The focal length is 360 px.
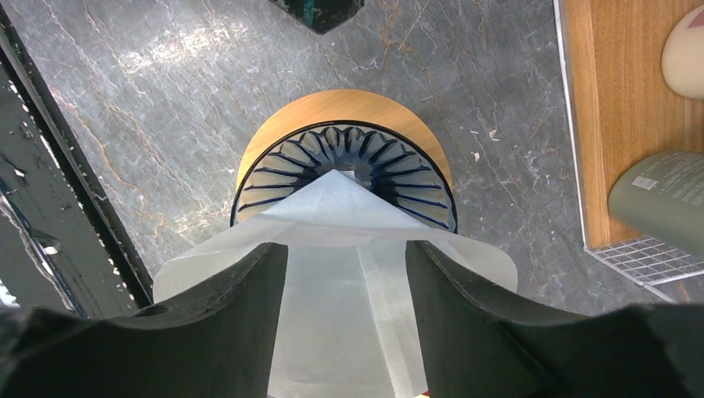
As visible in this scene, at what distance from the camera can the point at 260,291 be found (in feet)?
0.344

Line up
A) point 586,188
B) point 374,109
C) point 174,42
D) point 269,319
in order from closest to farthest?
point 269,319 → point 374,109 → point 174,42 → point 586,188

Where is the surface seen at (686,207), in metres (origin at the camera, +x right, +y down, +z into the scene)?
(0.252, 0.006, 0.265)

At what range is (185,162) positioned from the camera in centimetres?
33.7

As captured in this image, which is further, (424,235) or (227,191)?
(227,191)

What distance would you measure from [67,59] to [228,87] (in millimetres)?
140

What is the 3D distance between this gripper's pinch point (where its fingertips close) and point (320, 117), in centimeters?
7.2

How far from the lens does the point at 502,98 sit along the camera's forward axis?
32.7 centimetres

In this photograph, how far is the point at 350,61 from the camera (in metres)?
0.315

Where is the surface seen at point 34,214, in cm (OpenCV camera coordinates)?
(-30.9, 1.4, 34.6)

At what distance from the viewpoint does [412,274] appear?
13.6cm

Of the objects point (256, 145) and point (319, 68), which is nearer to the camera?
point (256, 145)

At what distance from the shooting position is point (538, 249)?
37.2 centimetres

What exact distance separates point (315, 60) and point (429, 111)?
11.3 cm

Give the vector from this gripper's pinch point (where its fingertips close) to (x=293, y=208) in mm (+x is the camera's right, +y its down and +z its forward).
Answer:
(-22, -14, -1)

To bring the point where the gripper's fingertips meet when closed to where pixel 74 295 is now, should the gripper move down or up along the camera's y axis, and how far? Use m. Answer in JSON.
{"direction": "down", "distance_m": 0.084}

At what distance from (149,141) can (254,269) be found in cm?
28.8

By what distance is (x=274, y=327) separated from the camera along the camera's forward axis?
0.124 meters

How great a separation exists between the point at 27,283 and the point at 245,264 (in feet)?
1.313

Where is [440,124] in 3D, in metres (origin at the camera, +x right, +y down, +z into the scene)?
(0.083, -0.070, 0.332)

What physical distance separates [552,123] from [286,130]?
0.270 metres

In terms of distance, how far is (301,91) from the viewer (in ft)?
1.054

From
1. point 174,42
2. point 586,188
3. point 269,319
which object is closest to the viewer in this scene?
point 269,319

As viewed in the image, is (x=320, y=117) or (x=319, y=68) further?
(x=319, y=68)

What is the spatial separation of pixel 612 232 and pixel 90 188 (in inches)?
20.32

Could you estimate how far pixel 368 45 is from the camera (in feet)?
1.021

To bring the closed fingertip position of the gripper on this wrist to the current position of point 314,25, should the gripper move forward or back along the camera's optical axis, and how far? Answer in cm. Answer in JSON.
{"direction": "back", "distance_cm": 7.0}
